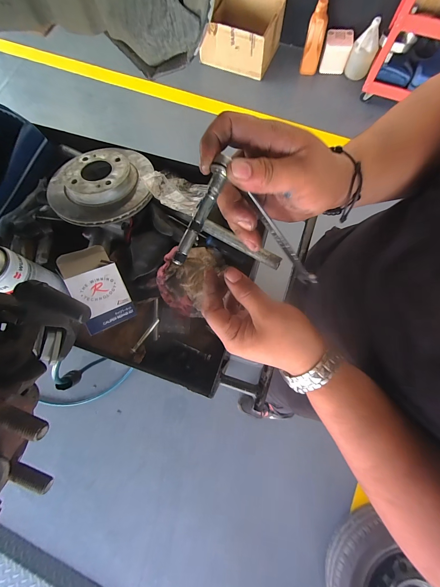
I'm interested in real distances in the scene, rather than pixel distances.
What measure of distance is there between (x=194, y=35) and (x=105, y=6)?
10.2 centimetres

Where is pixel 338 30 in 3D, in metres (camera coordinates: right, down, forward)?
(0.688, -1.533, 1.475)

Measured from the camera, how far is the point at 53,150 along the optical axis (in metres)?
0.61

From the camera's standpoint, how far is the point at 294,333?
0.753 feet

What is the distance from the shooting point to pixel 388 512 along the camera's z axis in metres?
0.23

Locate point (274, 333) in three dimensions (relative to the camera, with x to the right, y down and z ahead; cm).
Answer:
(4.9, 3.6, 22.8)

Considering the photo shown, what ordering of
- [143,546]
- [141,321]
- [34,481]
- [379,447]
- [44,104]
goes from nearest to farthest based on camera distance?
[34,481]
[379,447]
[141,321]
[143,546]
[44,104]

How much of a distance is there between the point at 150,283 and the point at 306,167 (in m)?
0.40

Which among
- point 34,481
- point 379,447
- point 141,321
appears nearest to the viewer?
point 34,481

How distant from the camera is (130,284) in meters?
0.51

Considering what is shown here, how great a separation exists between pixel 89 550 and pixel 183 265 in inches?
54.56

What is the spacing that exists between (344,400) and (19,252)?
2.248 feet

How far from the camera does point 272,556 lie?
111.8cm

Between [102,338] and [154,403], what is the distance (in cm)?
92.5

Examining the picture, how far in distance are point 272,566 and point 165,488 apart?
56.1 centimetres

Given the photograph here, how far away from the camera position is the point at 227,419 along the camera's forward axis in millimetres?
1319

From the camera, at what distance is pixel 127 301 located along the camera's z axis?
1.623ft

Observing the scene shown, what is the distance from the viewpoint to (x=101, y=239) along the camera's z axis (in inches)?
21.04

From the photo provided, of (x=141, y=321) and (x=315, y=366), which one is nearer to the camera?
(x=315, y=366)

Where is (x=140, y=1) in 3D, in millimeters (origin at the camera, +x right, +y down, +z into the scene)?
(-57, -208, 180)

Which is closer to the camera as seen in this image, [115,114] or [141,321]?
[141,321]

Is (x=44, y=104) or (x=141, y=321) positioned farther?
(x=44, y=104)

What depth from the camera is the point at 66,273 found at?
1.602 ft
